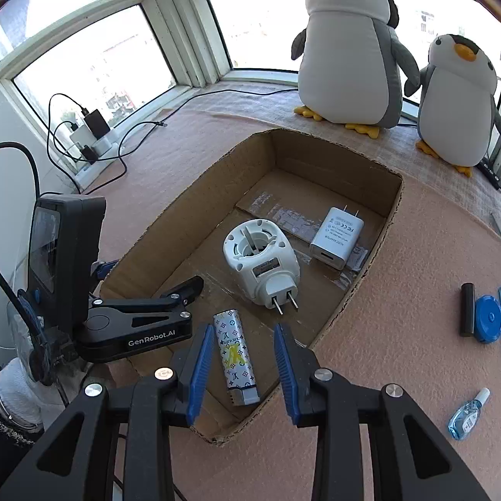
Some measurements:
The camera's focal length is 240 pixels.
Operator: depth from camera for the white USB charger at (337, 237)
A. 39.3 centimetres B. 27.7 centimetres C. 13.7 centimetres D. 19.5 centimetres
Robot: D
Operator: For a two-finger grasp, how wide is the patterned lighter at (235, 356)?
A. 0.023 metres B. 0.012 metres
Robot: A
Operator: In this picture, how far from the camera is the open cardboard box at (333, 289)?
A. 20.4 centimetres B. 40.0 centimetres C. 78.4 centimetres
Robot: A
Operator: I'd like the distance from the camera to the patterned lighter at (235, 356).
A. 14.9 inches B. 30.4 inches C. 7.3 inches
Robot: C
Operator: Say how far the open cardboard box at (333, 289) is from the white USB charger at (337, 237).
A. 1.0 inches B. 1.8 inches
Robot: B
